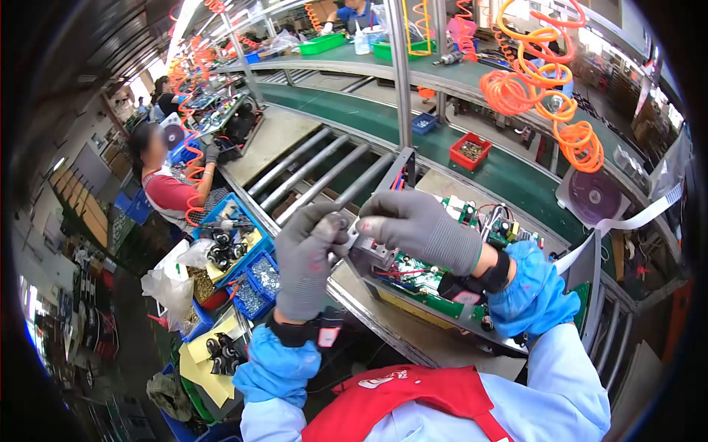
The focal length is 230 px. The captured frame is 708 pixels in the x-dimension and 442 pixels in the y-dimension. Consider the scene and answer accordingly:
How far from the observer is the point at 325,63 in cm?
93.2

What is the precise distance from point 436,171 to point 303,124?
0.896m

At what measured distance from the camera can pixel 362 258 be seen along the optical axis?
0.444m

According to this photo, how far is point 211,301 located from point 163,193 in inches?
24.39

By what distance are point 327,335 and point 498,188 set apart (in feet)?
2.917

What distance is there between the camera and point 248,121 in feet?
4.331

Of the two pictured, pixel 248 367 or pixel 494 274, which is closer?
pixel 494 274

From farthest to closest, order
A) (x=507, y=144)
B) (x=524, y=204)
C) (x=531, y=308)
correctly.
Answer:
(x=507, y=144) > (x=524, y=204) > (x=531, y=308)

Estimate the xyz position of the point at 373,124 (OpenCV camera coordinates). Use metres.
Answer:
(0.101, -0.520, 1.208)

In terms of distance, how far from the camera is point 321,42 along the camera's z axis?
0.980 metres

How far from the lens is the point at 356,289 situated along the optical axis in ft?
2.263

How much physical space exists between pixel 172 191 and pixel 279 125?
2.791ft

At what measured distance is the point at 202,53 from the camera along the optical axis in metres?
1.814

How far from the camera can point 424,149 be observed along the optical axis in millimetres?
1032

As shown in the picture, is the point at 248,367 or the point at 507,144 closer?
the point at 248,367

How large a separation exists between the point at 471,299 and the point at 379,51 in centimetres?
97.8

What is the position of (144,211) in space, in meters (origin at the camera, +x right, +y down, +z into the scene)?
(-1.604, -0.037, 1.146)

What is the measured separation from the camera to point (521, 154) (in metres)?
0.924

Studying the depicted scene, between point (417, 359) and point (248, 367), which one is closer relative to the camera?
point (248, 367)

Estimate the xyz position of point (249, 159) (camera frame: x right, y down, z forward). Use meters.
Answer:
(-0.644, -0.343, 1.230)

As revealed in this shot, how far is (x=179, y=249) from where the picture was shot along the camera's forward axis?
0.852m

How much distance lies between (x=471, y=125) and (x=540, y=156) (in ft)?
4.852

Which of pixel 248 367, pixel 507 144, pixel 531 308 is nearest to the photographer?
pixel 531 308
